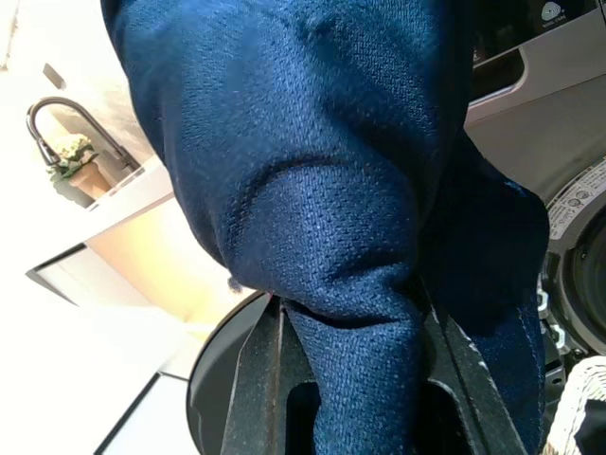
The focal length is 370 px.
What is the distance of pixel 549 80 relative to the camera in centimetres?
24.7

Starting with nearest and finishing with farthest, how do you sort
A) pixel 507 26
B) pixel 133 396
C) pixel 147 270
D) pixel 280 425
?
pixel 280 425 → pixel 507 26 → pixel 147 270 → pixel 133 396

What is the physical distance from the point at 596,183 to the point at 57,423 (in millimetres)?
1669

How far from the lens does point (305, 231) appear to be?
70 mm

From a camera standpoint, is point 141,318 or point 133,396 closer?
point 141,318

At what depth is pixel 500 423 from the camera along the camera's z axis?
0.205 feet

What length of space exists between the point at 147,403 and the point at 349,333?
5.651 feet

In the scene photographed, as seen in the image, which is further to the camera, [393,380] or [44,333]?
[44,333]

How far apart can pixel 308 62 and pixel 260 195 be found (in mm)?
29

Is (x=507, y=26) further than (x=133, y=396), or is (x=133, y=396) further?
(x=133, y=396)

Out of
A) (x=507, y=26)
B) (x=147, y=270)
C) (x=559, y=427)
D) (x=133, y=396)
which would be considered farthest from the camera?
(x=133, y=396)

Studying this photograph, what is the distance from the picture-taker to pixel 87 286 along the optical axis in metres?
1.10

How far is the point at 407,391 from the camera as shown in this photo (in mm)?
67

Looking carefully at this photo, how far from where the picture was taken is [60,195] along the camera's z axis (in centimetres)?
134.2

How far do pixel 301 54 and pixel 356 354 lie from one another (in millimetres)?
61

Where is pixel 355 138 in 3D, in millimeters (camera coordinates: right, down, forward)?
(11, -18, 74)

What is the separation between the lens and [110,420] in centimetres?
143.5

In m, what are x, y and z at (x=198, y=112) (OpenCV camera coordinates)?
(-0.024, -0.028, 0.086)

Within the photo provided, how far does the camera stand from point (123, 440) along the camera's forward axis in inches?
55.58

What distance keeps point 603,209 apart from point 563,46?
0.15 m

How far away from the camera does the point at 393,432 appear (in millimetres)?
65

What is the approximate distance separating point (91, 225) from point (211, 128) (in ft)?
2.20

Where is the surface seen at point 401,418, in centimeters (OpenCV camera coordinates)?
(1.8, 3.4, 6.6)
